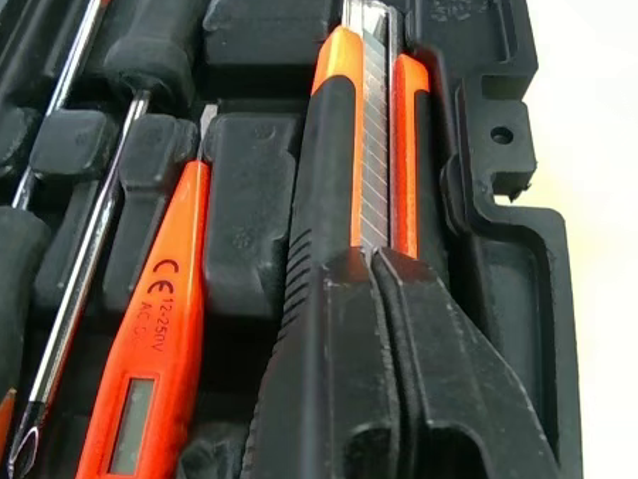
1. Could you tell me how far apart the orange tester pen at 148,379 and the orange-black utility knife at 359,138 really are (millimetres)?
Around 62 millimetres.
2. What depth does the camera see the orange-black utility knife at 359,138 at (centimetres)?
I'd estimate 11.6 centimetres.
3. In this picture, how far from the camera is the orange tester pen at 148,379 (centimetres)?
The depth is 9.9 centimetres.
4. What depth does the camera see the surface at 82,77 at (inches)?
5.7 inches from the camera.
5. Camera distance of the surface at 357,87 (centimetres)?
The depth is 12.2 centimetres.
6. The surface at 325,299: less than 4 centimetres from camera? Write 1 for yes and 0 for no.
0
